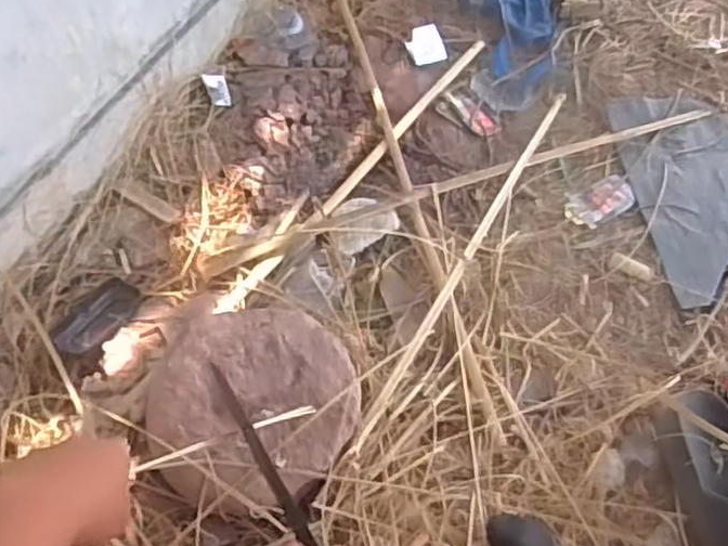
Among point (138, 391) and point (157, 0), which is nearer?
point (138, 391)

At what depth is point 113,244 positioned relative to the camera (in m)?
0.97

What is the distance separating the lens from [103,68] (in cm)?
92.9

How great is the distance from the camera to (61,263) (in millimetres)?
947

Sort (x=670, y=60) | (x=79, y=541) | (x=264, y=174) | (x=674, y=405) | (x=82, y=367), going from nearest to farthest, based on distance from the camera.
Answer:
(x=79, y=541) < (x=674, y=405) < (x=82, y=367) < (x=264, y=174) < (x=670, y=60)

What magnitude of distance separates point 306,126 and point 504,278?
0.38 metres

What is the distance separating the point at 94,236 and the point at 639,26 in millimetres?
927

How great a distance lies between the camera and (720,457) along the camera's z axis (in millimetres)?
772

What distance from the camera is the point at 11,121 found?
0.83m

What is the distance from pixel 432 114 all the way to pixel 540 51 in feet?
0.78

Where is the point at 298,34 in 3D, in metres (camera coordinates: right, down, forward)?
(-0.096, -0.365, 1.159)

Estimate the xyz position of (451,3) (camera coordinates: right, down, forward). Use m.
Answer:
(0.153, -0.461, 1.268)

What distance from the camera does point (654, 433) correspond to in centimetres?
81.5

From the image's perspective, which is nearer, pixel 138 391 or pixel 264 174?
pixel 138 391

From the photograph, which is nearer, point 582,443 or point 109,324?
point 582,443

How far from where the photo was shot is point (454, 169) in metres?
1.08

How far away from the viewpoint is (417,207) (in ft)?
3.29

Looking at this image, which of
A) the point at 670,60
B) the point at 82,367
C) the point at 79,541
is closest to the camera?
the point at 79,541

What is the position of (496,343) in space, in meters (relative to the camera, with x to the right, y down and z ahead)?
(0.168, 0.089, 0.908)

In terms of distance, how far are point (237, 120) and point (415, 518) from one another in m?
0.61

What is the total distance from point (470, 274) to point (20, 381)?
0.54 metres

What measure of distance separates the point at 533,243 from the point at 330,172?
0.30 metres

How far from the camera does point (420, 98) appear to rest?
1137mm
